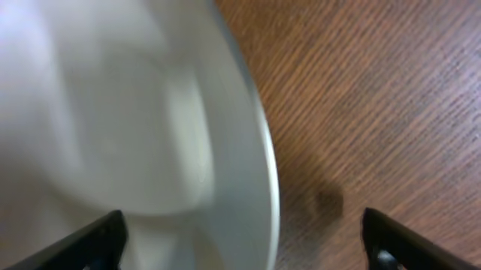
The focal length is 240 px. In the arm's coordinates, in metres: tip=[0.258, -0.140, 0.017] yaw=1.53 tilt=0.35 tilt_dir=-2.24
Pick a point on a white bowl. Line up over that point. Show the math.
White bowl: at (136, 137)
Where the gripper would land: (253, 194)
Error right in the image: about -0.066 m
Error up in the image: about 0.023 m
Image right, in the arm's axes = (cos(yaw), sin(yaw)) = (cos(1.53), sin(1.53)) = (0.041, 0.999)
Image up, in the arm's axes = (-sin(yaw), cos(yaw)) = (-0.999, 0.041)
Move = error right * image right + error up * image up = -0.066 * (0.041, 0.999) + 0.023 * (-0.999, 0.041) = (-0.026, -0.065) m
New position = tip + move = (0.258, -0.140) + (-0.026, -0.065) = (0.232, -0.205) m
Length of the move = sqrt((-0.026)^2 + (-0.065)^2) = 0.070 m
Lined up before the move (within 0.02 m)? 0.070 >= 0.02, so no
